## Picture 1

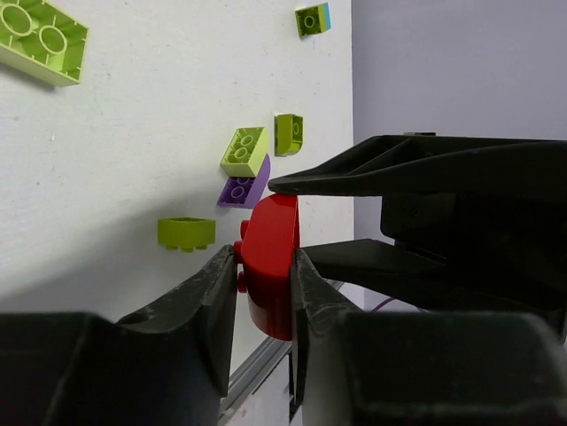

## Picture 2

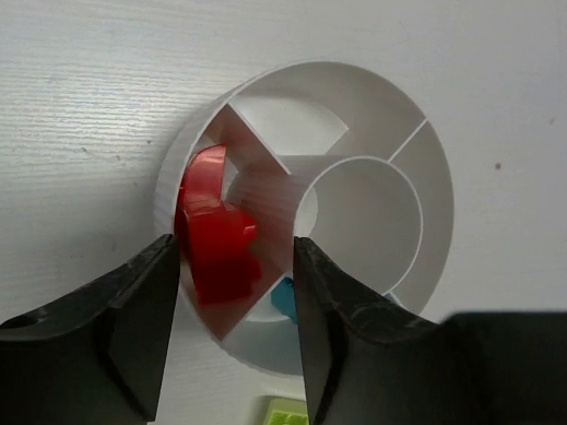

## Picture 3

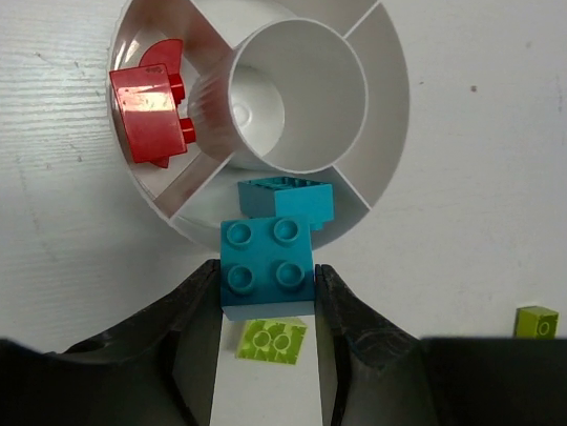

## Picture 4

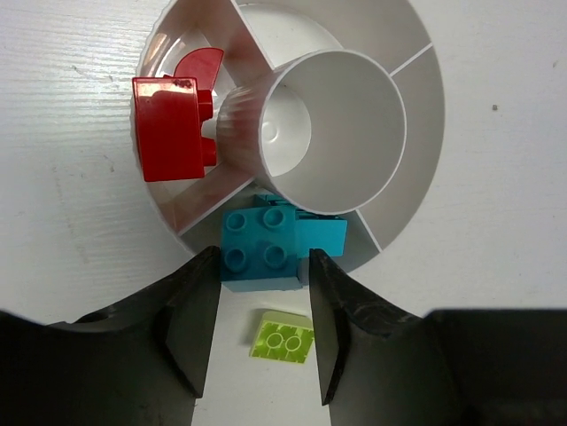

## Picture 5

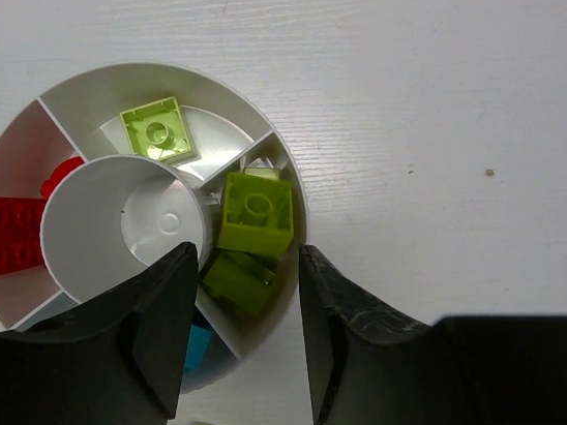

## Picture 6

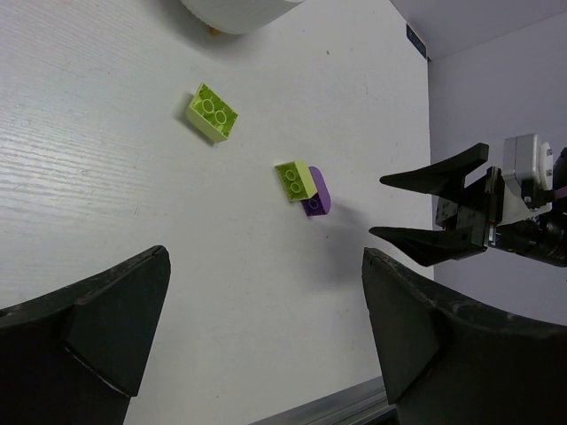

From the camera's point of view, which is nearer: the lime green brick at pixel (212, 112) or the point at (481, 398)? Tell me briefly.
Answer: Closer: the point at (481, 398)
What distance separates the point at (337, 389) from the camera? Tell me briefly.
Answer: Somewhere near 18.3 inches.
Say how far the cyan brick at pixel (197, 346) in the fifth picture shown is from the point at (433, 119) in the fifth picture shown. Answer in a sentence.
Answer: It comes to 8.3 inches.
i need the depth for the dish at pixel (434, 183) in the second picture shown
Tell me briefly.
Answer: Estimated at 9.1 inches.
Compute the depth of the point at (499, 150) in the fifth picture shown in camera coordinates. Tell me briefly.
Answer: About 11.2 inches.
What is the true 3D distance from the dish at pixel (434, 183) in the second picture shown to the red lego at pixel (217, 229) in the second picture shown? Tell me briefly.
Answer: Looks like 4.8 inches.
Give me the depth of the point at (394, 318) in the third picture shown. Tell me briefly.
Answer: Approximately 13.9 inches.
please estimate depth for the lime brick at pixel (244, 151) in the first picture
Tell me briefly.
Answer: Roughly 13.1 inches from the viewpoint.
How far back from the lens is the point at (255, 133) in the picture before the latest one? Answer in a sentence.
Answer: That's 7.6 inches.
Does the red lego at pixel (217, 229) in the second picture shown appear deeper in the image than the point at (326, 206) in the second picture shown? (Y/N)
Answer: N
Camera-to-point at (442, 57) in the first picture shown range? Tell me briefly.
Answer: Looks like 25.1 inches.
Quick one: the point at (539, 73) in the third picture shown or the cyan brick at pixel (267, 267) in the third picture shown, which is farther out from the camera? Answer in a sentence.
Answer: That would be the point at (539, 73) in the third picture shown.
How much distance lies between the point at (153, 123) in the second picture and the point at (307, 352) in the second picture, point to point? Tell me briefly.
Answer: Close to 7.3 inches.
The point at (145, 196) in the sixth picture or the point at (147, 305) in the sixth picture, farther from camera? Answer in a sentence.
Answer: It's the point at (145, 196) in the sixth picture.
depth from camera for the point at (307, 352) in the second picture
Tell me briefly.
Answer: Depth: 4.5 inches.
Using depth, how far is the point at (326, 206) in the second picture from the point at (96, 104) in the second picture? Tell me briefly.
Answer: roughly 5.8 inches
